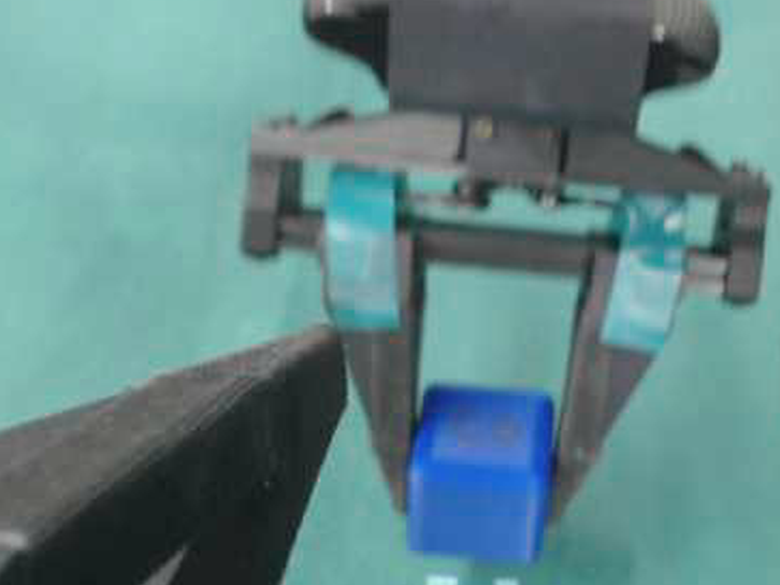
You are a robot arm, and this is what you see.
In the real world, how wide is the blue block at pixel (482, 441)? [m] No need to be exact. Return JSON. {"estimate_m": 0.03}
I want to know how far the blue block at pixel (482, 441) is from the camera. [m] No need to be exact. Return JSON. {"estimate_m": 0.35}
